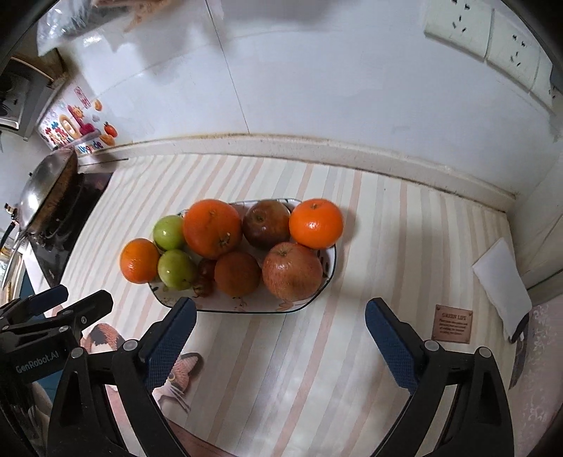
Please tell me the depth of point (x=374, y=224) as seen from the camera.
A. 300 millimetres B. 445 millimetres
A
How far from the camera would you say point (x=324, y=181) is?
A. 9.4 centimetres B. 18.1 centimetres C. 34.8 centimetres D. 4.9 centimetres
C
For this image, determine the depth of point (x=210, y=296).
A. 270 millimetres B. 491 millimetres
A
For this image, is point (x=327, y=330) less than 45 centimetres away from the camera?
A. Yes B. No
A
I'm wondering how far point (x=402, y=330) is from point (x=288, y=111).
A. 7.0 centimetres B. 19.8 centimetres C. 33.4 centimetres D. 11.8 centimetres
C
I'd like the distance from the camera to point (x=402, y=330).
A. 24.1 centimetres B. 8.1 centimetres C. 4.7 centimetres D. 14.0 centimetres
B
